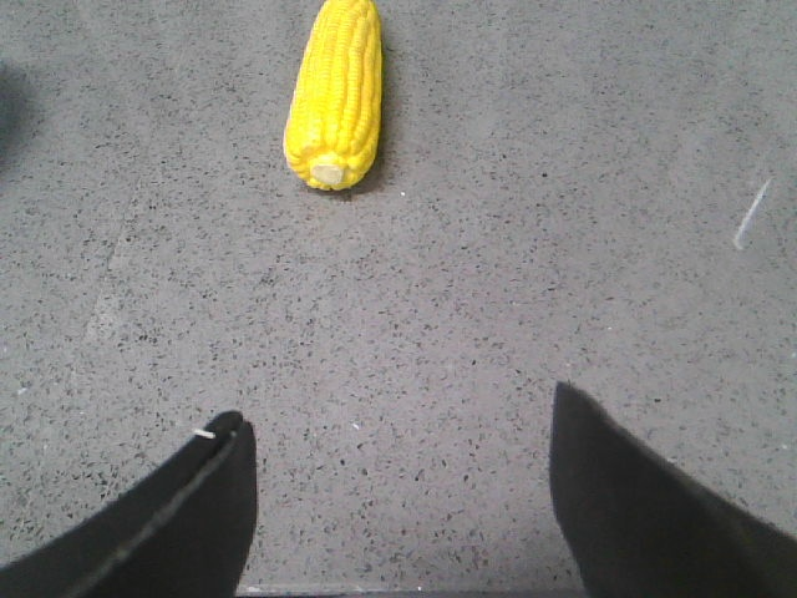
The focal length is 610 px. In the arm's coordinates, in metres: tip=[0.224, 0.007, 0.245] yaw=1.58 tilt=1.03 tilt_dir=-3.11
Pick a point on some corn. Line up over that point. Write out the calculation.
Corn: pixel (330, 140)
Going straight down, the gripper lands: below the picture
Offset right in the picture: about -0.040 m
Offset up in the picture: about 0.211 m
Picture right, in the arm's axes = (cos(yaw), sin(yaw)) = (cos(1.58), sin(1.58)) = (-0.009, 1.000)
Picture up, in the arm's axes = (-sin(yaw), cos(yaw)) = (-1.000, -0.009)
Move = offset right * picture right + offset up * picture up = -0.040 * (-0.009, 1.000) + 0.211 * (-1.000, -0.009) = (-0.211, -0.042) m
Goal = tip + move = (0.224, 0.007) + (-0.211, -0.042) = (0.013, -0.035) m
Length of the move = sqrt((-0.211)^2 + (-0.042)^2) = 0.215 m
Lined up to begin with (within 0.02 m)? 0.215 >= 0.02, so no
